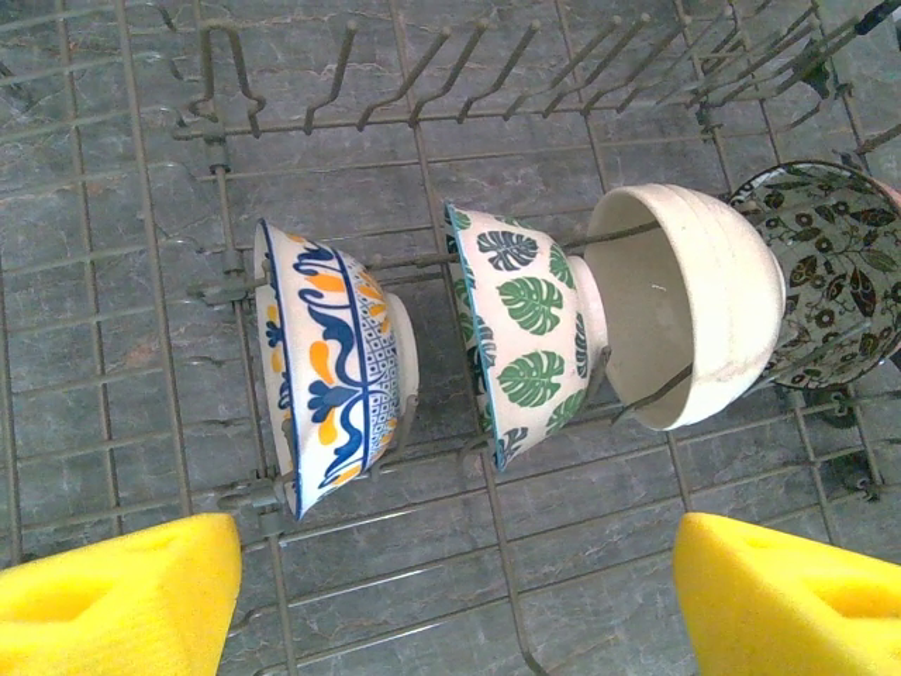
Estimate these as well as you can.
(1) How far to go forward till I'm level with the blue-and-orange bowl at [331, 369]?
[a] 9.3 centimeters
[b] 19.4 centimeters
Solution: [a] 9.3 centimeters
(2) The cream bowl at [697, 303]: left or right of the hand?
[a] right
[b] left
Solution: [a] right
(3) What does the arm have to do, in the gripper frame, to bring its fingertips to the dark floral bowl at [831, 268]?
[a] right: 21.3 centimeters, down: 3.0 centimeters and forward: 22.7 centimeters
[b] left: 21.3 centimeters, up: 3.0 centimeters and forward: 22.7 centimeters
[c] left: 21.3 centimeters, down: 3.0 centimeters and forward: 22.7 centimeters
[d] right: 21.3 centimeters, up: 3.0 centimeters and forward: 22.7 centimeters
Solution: [a] right: 21.3 centimeters, down: 3.0 centimeters and forward: 22.7 centimeters
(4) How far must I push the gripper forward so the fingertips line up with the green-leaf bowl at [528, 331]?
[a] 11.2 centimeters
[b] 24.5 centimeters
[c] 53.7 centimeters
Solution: [a] 11.2 centimeters
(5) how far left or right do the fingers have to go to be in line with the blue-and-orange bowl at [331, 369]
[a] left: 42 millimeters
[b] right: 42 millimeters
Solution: [a] left: 42 millimeters
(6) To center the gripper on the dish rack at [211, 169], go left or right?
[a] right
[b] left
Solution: [b] left
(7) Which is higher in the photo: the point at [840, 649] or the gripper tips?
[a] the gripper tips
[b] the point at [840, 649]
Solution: [a] the gripper tips
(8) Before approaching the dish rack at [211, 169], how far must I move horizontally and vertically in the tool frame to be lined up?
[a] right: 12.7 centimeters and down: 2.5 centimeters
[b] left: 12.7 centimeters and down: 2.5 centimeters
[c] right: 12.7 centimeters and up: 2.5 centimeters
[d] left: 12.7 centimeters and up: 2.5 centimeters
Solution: [d] left: 12.7 centimeters and up: 2.5 centimeters
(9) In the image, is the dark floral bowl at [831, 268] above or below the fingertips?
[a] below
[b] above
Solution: [b] above
